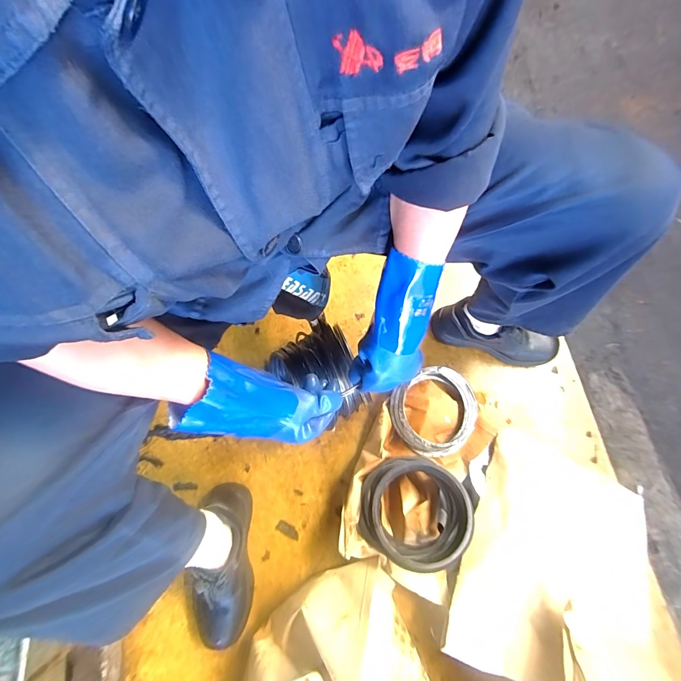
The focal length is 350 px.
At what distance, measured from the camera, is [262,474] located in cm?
72.4

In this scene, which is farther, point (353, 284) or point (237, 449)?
point (353, 284)

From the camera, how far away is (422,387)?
75.0 centimetres

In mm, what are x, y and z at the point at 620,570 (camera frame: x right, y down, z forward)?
(527, 433, 668)

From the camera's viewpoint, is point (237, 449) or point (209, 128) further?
point (237, 449)

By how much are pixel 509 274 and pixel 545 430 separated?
0.480m

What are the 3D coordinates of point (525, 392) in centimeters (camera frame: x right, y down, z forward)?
(40.5, 11.5, 77.8)

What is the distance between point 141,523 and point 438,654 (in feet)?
2.061

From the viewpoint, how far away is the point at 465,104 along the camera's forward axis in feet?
0.817

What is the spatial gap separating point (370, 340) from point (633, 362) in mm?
685

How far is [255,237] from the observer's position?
22.0 centimetres

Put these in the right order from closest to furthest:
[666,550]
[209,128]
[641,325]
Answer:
[209,128], [666,550], [641,325]

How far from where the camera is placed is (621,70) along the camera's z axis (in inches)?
37.21

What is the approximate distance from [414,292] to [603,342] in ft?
2.092

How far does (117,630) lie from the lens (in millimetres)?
447

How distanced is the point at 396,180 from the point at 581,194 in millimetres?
171

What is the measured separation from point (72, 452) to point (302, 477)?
1.568ft

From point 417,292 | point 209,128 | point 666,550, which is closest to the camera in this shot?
point 209,128

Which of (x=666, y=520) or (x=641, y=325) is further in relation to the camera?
(x=641, y=325)

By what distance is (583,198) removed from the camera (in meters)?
0.329

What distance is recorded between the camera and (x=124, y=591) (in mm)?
422

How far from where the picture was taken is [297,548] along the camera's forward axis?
693 millimetres

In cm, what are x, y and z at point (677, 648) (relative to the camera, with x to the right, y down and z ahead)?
(63.4, 57.9, 66.7)
